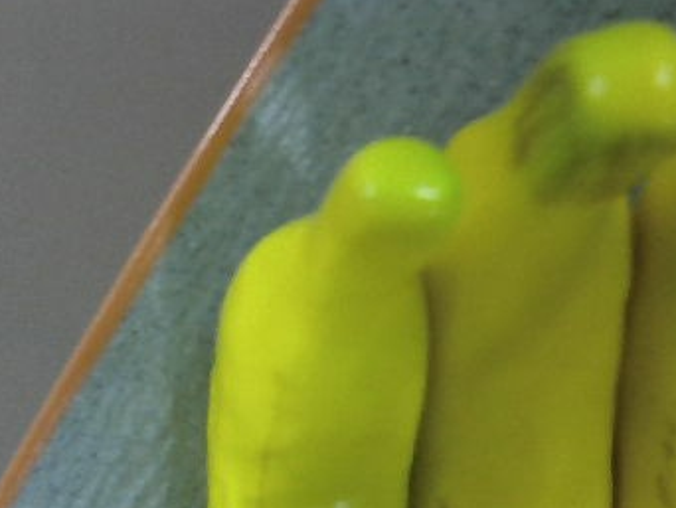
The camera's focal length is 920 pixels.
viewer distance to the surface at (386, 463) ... 5.6 inches.
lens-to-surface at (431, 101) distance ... 6.4 inches.
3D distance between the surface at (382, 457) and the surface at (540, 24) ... 3.0 inches.
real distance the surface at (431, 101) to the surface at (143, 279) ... 2.3 inches.
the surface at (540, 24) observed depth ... 6.2 inches.
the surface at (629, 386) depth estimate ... 5.9 inches.
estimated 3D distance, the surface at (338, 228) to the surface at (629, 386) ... 2.2 inches.
